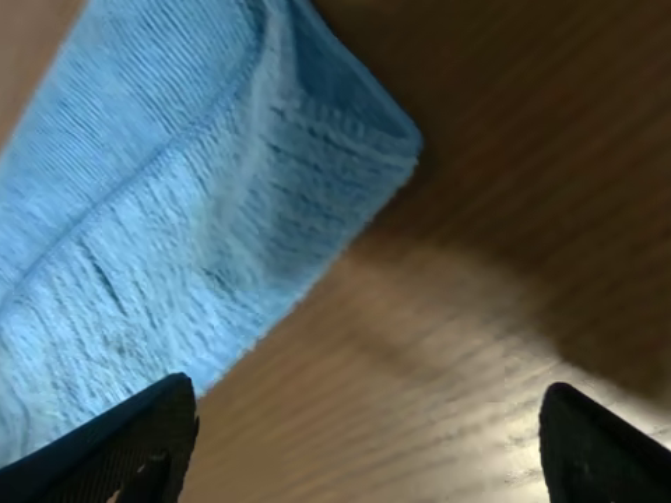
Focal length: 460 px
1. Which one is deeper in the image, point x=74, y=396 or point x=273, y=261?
point x=74, y=396
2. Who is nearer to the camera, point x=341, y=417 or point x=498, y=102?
point x=498, y=102
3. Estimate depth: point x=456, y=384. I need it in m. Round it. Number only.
0.12
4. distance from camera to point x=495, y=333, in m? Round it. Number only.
0.11
